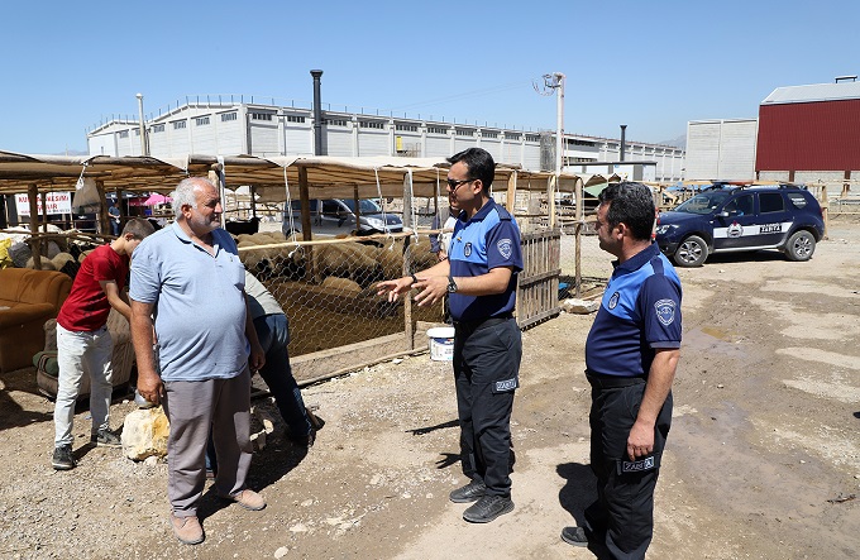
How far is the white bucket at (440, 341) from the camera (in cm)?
589.8
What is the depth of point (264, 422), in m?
4.42
